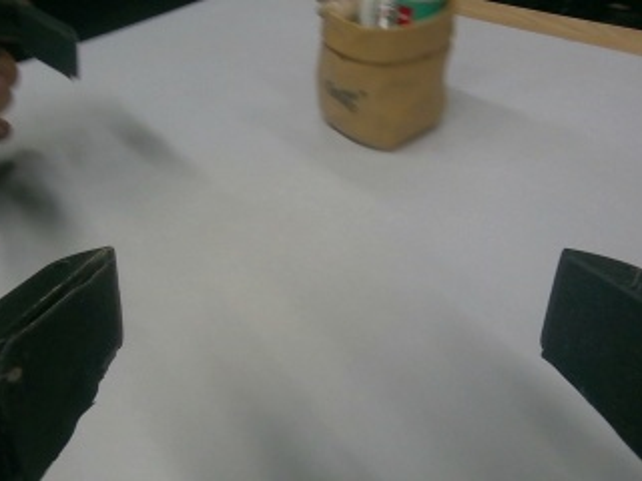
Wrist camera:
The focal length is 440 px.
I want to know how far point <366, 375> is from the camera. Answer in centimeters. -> roughly 17.5 cm
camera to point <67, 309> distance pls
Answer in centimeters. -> roughly 6.6 cm
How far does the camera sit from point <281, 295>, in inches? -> roughly 8.1 in
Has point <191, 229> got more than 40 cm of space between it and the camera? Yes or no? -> no
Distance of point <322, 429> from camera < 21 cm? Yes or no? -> yes
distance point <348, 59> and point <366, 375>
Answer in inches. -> roughly 6.8 in
